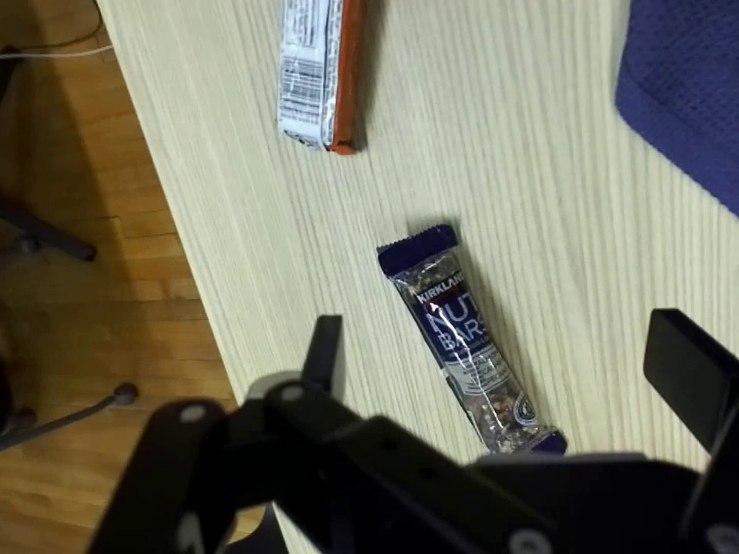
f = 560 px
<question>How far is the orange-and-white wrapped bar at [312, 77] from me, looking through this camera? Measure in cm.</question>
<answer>Its depth is about 30.1 cm.</answer>
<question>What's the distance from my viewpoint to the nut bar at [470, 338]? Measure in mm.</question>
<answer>It's roughly 313 mm from the lens.</answer>
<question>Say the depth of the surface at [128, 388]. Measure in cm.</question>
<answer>160.9 cm or so.</answer>
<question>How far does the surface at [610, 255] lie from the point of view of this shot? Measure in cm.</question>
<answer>Roughly 29.0 cm.</answer>
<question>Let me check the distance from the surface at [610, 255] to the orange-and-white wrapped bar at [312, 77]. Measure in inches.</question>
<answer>Close to 7.2 in.</answer>
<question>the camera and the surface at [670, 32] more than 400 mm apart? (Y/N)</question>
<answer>N.</answer>
